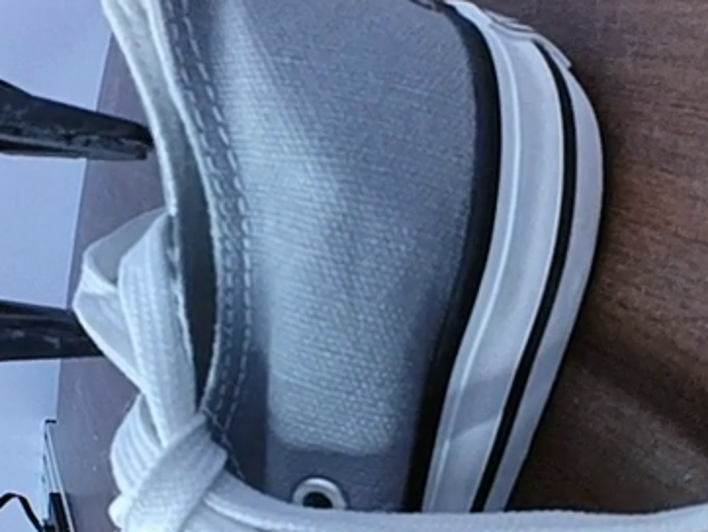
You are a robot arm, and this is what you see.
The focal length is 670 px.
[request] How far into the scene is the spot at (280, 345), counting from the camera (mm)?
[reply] 89 mm
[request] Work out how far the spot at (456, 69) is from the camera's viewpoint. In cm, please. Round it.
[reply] 9 cm
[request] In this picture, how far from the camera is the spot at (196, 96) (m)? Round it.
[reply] 0.09 m
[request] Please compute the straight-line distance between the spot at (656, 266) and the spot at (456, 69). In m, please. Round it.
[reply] 0.04 m
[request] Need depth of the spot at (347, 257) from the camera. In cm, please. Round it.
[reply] 9 cm
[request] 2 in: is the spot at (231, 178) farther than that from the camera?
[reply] yep
